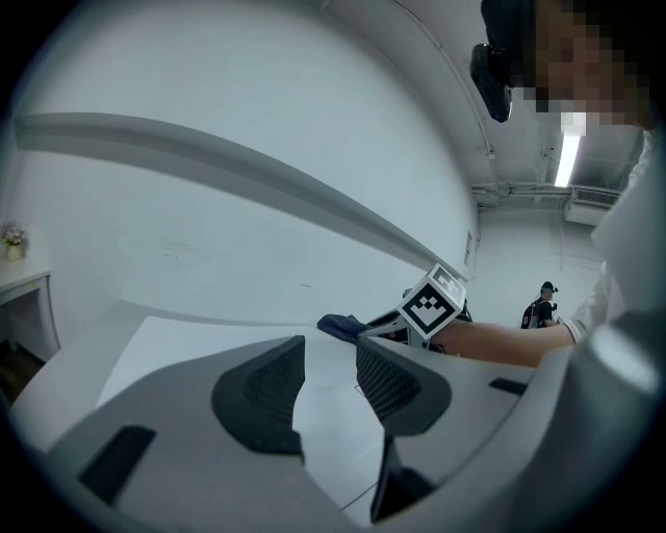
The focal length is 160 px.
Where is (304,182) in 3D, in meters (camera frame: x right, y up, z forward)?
(-0.128, 0.379, 0.673)

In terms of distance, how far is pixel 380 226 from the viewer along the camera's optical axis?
1022mm

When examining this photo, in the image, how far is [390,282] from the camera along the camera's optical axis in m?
1.244

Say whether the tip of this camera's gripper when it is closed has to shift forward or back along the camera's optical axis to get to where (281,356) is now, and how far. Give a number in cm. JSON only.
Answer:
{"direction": "back", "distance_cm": 3.1}

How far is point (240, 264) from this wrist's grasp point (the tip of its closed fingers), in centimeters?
67.6

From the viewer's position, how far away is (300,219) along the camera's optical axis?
2.496ft

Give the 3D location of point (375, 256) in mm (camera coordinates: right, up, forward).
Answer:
(306, 56, 1093)

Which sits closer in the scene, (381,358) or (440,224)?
(381,358)

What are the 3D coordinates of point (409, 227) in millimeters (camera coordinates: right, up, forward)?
(550, 263, 1035)

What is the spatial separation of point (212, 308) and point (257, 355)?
734mm

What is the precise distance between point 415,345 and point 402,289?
1281 millimetres

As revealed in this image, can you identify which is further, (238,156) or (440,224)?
(440,224)

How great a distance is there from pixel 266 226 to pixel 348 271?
544 mm

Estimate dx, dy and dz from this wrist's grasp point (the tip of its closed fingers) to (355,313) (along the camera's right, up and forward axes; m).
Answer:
(0.156, -0.296, 0.959)

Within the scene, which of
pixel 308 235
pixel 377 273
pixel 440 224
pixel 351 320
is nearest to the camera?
pixel 351 320

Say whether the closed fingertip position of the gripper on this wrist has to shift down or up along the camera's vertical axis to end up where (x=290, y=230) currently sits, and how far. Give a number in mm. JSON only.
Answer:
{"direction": "up", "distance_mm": 219}

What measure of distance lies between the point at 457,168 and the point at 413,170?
1402mm

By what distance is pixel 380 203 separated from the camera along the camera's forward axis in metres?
0.840

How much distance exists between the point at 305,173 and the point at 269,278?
50.1 cm

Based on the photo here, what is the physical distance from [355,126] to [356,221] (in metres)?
0.548

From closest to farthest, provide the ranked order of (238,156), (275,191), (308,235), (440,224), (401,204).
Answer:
1. (238,156)
2. (275,191)
3. (308,235)
4. (401,204)
5. (440,224)

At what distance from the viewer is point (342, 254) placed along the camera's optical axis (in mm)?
937

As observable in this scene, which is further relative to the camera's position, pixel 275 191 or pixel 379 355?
pixel 275 191

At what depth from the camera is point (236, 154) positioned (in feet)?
1.646

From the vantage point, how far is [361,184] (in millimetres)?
751

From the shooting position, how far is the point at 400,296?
53.43 inches

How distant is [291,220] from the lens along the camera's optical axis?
29.11 inches
